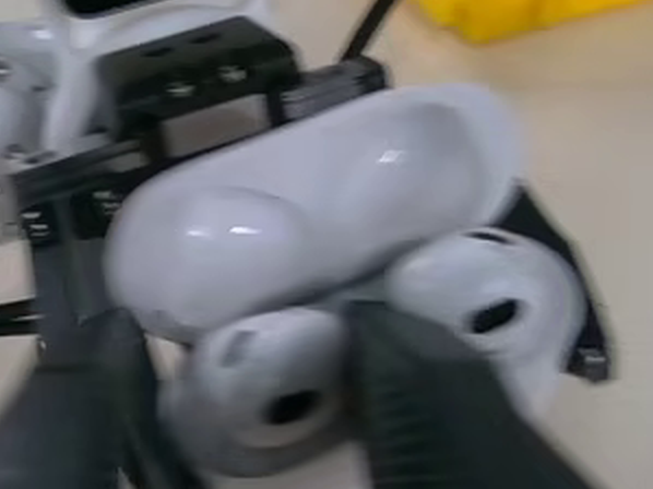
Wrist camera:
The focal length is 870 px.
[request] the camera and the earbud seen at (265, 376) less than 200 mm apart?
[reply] yes
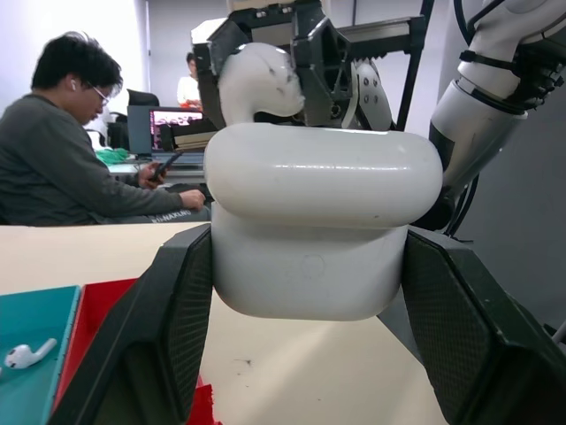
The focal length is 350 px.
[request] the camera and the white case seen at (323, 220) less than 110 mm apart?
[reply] yes
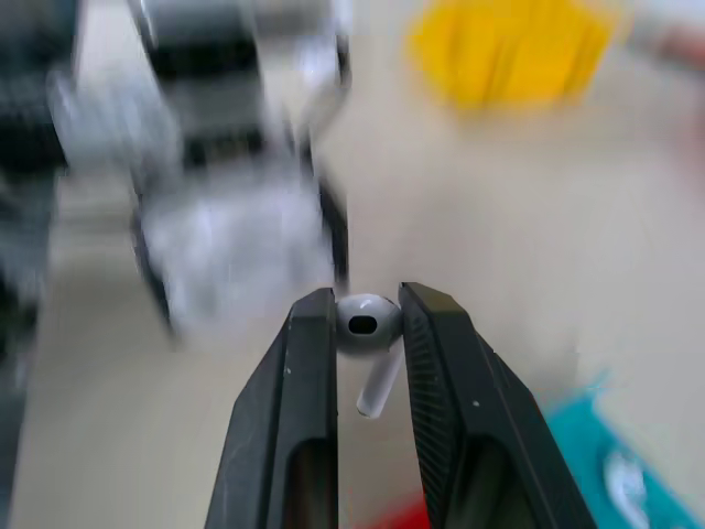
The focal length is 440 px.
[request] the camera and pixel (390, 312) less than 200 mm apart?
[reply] yes
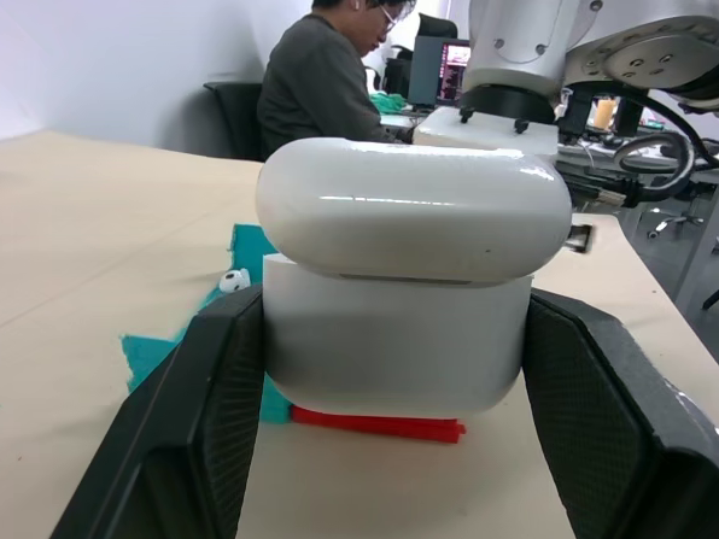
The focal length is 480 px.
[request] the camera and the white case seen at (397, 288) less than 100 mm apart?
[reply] yes
